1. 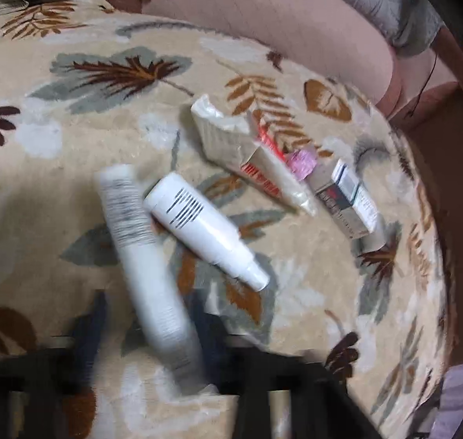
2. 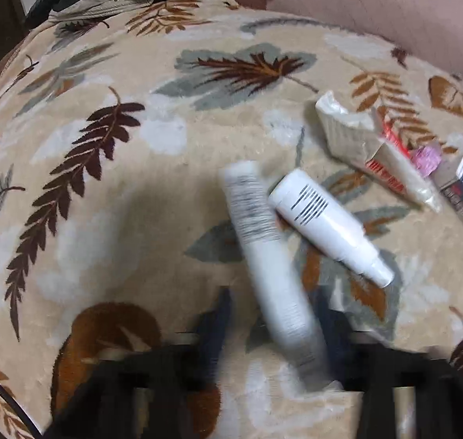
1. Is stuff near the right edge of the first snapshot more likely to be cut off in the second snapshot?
Yes.
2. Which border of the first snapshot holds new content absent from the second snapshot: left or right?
Right.
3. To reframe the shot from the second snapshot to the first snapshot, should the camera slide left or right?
Right.
